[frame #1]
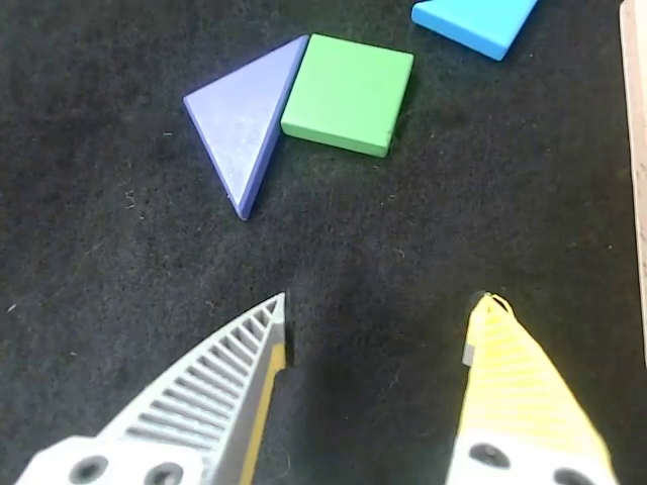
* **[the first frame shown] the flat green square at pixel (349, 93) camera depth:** 6.1 inches
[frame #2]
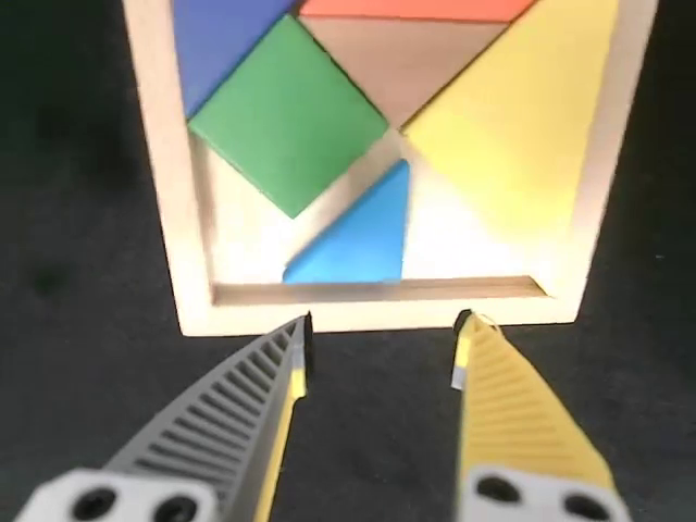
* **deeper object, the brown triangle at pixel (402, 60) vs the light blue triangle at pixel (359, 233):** the light blue triangle
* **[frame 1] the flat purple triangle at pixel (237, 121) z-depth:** 6.2 inches
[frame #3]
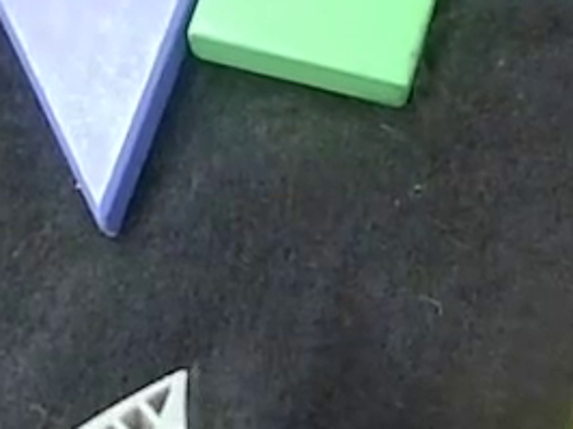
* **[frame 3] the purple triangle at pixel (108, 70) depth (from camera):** 6.3 inches
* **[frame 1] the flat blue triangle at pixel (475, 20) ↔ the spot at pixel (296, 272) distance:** 4.1 inches
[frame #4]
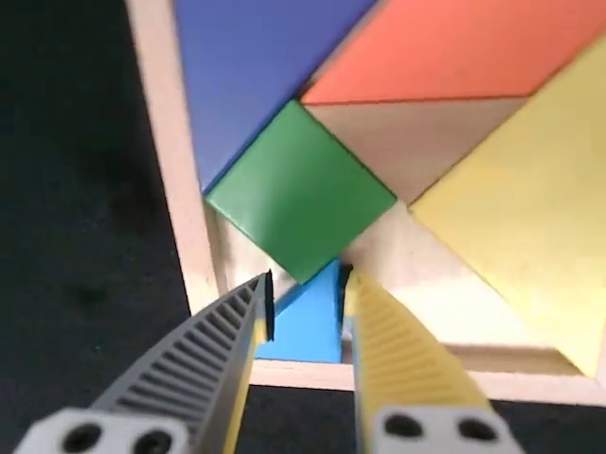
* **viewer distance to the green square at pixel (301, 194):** 4.5 inches
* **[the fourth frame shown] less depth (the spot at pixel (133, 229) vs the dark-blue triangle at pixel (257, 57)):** the dark-blue triangle at pixel (257, 57)
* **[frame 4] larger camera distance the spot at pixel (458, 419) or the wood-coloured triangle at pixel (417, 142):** the wood-coloured triangle at pixel (417, 142)
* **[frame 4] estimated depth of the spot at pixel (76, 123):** 4.6 inches
